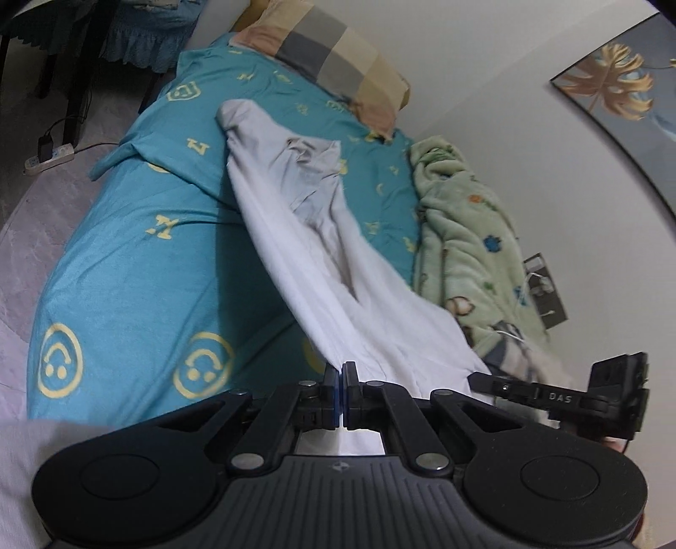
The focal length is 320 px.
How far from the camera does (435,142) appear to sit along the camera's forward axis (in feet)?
3.591

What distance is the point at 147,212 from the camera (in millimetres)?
342

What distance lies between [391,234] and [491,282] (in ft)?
0.927

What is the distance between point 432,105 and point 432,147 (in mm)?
553

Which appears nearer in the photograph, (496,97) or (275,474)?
(275,474)

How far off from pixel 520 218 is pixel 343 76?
845mm

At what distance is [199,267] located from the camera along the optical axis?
14.47 inches

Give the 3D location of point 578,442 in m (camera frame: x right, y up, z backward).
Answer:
(0.059, -0.037, -0.055)

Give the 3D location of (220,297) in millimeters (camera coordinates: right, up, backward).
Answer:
(-149, -4, -372)

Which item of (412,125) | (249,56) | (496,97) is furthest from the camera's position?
(412,125)

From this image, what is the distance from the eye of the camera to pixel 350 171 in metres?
0.771

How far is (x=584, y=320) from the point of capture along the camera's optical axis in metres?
0.763

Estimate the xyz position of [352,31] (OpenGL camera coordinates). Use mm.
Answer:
(46, 1043, -923)

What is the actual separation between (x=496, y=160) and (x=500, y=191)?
0.566 feet

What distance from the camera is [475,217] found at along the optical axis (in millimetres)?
764

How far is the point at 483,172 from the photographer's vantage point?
3.925 ft

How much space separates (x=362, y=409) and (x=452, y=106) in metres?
1.788

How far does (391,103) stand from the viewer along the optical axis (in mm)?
1116

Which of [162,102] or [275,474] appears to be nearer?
[275,474]

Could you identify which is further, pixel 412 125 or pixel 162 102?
pixel 412 125

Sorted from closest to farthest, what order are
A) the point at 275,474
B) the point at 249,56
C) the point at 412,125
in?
the point at 275,474
the point at 249,56
the point at 412,125

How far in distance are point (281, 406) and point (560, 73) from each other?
1.666m

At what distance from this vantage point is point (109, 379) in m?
0.243
